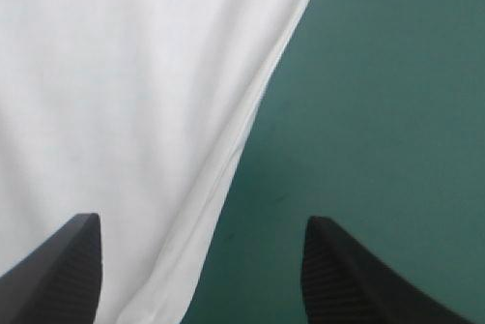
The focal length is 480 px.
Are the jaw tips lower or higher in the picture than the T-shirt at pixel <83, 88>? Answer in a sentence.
The jaw tips are lower in the picture.

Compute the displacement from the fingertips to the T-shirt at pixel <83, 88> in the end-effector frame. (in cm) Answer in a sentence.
The gripper-frame move from the fingertips to the T-shirt at pixel <83, 88> is 6.0 cm left, 0.4 cm up and 13.2 cm forward.

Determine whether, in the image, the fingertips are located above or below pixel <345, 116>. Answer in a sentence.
The fingertips appear below pixel <345, 116> in the image.

